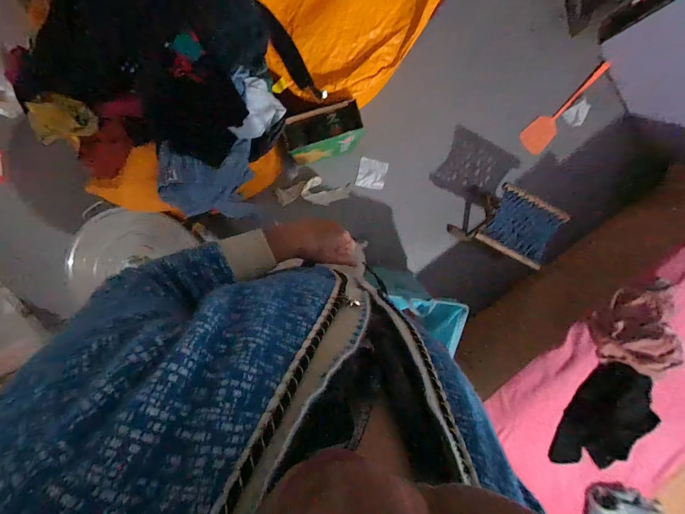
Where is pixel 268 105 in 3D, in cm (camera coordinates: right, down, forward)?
(-20.9, -42.9, 85.4)

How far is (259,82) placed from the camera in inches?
32.64

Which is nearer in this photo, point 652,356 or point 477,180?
point 652,356

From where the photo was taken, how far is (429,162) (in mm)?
1607

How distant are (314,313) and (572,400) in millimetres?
1162

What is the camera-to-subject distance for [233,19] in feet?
2.34

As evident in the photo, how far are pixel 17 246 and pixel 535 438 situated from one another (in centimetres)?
230.8

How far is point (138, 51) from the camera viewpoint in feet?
2.24

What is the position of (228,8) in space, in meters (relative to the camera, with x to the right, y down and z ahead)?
(-0.262, -0.570, 0.693)

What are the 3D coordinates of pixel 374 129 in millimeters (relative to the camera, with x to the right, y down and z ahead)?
(190, -763, 1801)

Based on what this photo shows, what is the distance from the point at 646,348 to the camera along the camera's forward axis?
2.913 feet

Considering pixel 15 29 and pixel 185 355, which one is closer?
pixel 185 355

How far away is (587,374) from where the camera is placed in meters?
0.97

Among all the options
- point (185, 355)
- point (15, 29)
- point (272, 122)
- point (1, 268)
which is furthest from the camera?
point (1, 268)

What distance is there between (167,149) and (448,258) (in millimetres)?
1256

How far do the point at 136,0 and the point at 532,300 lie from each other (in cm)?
145.0

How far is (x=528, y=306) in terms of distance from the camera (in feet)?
3.85

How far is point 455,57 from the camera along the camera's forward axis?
1.53 m

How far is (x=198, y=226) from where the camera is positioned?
1024 millimetres

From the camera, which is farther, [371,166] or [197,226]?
[371,166]

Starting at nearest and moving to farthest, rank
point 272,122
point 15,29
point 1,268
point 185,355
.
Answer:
point 185,355 < point 272,122 < point 15,29 < point 1,268

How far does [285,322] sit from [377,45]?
99.2 cm

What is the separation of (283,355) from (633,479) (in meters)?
1.46
